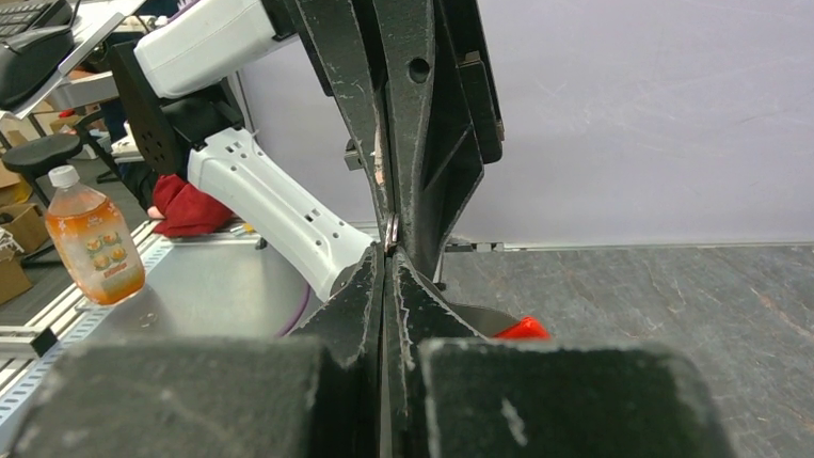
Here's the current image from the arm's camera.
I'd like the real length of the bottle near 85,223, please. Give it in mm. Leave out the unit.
200

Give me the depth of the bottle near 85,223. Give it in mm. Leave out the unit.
596

